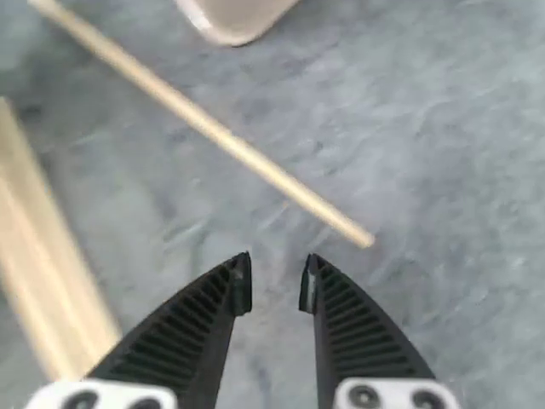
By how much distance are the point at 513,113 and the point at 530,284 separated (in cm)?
10.1

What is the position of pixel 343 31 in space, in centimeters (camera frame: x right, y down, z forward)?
(3.3, -9.3, 20.6)

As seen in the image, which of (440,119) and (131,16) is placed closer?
(131,16)

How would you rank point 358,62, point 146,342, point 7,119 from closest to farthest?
point 146,342 < point 7,119 < point 358,62

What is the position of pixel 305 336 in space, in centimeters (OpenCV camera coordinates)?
(1.2, 6.9, 20.2)

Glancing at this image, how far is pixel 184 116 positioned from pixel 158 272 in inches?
3.06

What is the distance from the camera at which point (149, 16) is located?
18.5cm

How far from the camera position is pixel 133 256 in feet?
0.613

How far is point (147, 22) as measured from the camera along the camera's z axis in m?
0.185

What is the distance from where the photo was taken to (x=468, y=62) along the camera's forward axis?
0.732 ft

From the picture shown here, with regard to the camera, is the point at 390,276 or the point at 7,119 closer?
the point at 7,119

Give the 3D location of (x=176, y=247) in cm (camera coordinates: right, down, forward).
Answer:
(-5.2, 2.1, 19.0)

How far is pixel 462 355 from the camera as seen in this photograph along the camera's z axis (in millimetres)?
218

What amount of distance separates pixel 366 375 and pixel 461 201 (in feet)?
0.541

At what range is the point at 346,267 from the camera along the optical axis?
8.12 inches

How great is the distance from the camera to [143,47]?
0.185 meters

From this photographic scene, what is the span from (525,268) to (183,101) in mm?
214

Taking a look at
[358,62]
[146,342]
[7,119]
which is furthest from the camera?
[358,62]

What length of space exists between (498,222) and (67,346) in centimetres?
23.6

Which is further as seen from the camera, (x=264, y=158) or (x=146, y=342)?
(x=264, y=158)

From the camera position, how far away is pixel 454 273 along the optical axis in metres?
0.217

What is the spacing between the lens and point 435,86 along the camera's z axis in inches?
8.65
